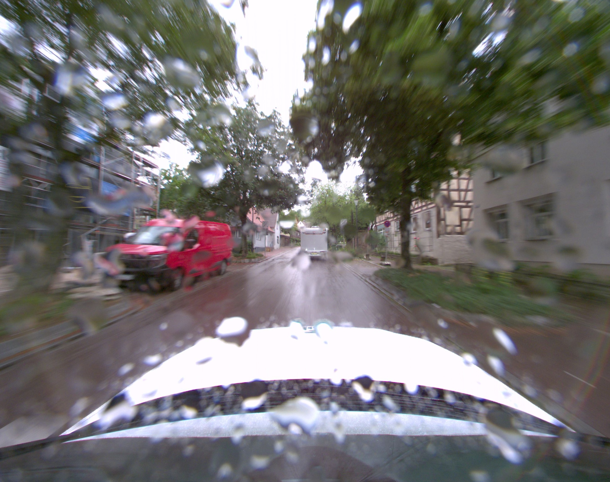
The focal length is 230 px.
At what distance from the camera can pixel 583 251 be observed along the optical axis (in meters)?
6.61

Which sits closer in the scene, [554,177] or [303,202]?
[554,177]

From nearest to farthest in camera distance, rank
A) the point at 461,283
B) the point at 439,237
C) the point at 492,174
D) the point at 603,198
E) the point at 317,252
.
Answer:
the point at 461,283 < the point at 603,198 < the point at 492,174 < the point at 439,237 < the point at 317,252

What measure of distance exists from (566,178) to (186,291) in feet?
40.7

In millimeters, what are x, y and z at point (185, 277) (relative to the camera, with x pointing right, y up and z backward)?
(-4288, -1284, -7873)

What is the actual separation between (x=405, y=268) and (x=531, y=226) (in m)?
4.77

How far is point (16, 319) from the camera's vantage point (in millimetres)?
3664

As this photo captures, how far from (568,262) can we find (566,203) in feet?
5.85

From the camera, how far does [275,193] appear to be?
595 inches

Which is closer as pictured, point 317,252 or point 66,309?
point 66,309

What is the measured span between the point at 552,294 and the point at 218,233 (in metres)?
11.4

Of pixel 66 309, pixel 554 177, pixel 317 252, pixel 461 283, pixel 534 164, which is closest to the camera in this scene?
pixel 66 309

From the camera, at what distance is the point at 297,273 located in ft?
35.1

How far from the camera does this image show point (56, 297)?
15.7 ft

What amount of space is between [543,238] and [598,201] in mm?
1737

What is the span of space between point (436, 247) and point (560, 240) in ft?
22.1

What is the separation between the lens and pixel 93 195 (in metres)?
14.8

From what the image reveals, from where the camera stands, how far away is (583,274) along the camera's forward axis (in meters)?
6.34

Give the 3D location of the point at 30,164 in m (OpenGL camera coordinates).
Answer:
(-5.73, 1.53, -4.69)

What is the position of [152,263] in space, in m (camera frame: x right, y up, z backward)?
(-4.60, -0.69, -6.68)

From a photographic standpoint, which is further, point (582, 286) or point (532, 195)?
point (532, 195)

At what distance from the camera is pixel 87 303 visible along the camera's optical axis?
4797 millimetres

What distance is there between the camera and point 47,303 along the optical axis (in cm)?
445
